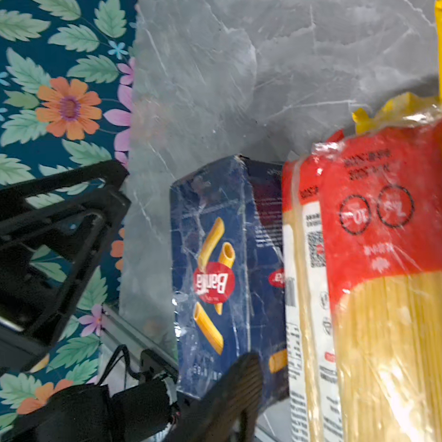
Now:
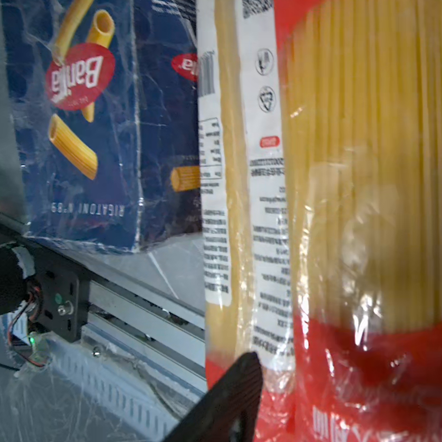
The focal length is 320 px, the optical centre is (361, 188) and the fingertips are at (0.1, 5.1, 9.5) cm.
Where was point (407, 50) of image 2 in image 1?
[406, 333]
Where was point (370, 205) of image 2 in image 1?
[395, 433]
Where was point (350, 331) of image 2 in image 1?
out of view
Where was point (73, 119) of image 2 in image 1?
[209, 309]
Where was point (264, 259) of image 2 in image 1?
out of view
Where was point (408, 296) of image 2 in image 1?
out of view
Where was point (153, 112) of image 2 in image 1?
[257, 317]
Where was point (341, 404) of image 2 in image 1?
out of view
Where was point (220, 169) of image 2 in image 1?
[300, 364]
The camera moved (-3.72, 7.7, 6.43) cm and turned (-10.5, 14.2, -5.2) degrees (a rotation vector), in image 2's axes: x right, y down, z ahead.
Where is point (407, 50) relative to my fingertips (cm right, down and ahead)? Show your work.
In image 1: (406, 333)
Lens distortion: small, but non-square pixels can throw off triangulation
Depth ≈ 10.1 cm
Right of the camera ≈ 1.4 cm
Down from the camera ≈ -4.0 cm
From the fingertips = (right, down, depth) - fingertips = (1.4, -4.0, 10.1) - (0.1, 5.1, 9.5) = (1.3, -9.1, 0.6) cm
Is that point where the fingertips would close? no
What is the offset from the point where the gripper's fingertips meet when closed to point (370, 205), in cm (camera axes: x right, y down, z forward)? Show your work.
In image 1: (395, 433)
Lens distortion: small, but non-square pixels can throw off triangulation
Depth ≈ 10.6 cm
Right of the camera = (x - centre x) · depth / focal length = (370 - 361) · 10.6 / 320 = 0.3 cm
Down from the camera = (y - centre y) · depth / focal length = (205 - 188) · 10.6 / 320 = 0.6 cm
From the fingertips = (right, down, depth) - fingertips = (0.3, 0.6, 10.6) - (0.1, 5.1, 9.5) = (0.2, -4.5, 1.1) cm
Is that point where the fingertips would close? no
